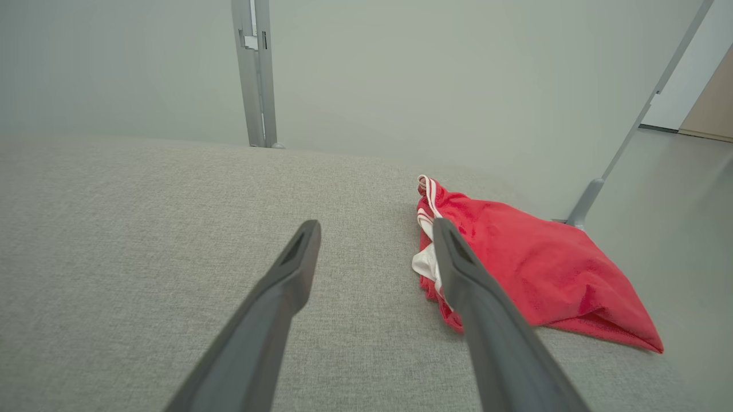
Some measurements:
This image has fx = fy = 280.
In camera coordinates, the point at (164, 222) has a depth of 0.258 m.
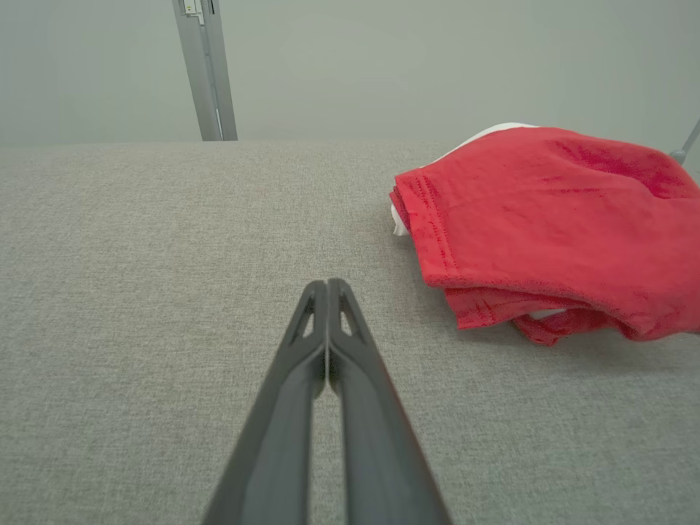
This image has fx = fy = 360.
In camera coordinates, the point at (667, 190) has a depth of 0.211 m.
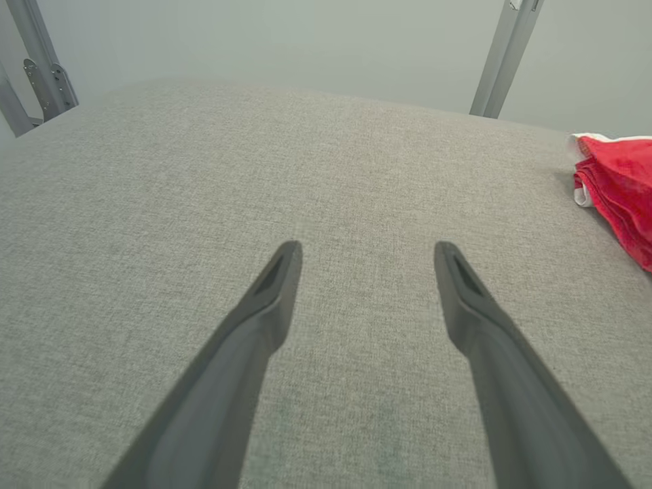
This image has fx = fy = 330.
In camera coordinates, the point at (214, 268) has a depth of 0.195 m.
